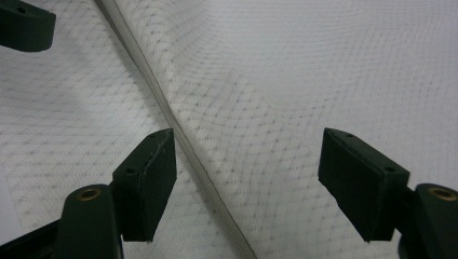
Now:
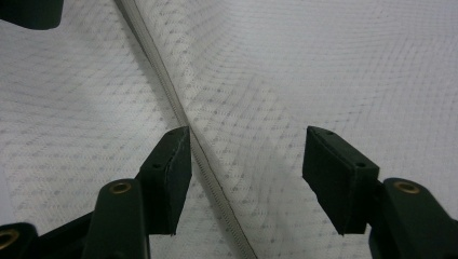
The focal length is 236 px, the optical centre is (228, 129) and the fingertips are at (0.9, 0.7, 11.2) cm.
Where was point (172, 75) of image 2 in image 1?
[155, 72]
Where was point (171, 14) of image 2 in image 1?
[150, 16]
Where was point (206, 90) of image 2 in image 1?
[187, 84]
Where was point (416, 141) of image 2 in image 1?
[388, 122]
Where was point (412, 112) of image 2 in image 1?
[383, 96]
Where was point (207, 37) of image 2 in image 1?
[187, 36]
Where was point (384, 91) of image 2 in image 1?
[357, 78]
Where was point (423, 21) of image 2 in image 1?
[391, 12]
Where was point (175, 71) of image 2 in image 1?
[158, 68]
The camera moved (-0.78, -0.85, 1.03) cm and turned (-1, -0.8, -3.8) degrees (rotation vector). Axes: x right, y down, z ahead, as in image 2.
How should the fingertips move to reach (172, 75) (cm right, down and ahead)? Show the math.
In image 1: (155, 72)
Lens distortion: small, but the point shifts too little to triangulate reliably
Depth by eye ≈ 13.4 cm
Right of the camera = (x − centre x) × depth ÷ focal length = (172 − 228) × 13.4 ÷ 236 = -3.2 cm
Down from the camera = (y − centre y) × depth ÷ focal length = (75 − 129) × 13.4 ÷ 236 = -3.1 cm
From the fingertips = (right, down, depth) − fingertips = (-3.2, -3.1, 13.4) − (0.9, 0.7, 11.2) = (-4.1, -3.8, 2.2) cm
Between the fingers? no
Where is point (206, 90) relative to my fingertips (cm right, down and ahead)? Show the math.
In image 1: (187, 84)
Lens distortion: small, but the point shifts too little to triangulate reliably
Depth by eye ≈ 13.6 cm
Right of the camera = (x − centre x) × depth ÷ focal length = (206 − 228) × 13.6 ÷ 236 = -1.3 cm
Down from the camera = (y − centre y) × depth ÷ focal length = (90 − 129) × 13.6 ÷ 236 = -2.2 cm
From the fingertips = (right, down, depth) − fingertips = (-1.3, -2.2, 13.6) − (0.9, 0.7, 11.2) = (-2.2, -2.9, 2.4) cm
Between the fingers? no
